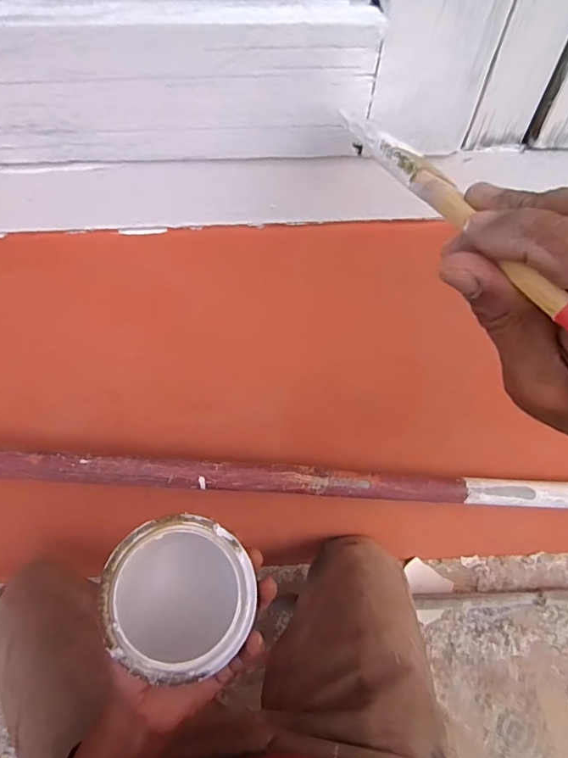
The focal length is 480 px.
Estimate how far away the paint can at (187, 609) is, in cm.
35.5
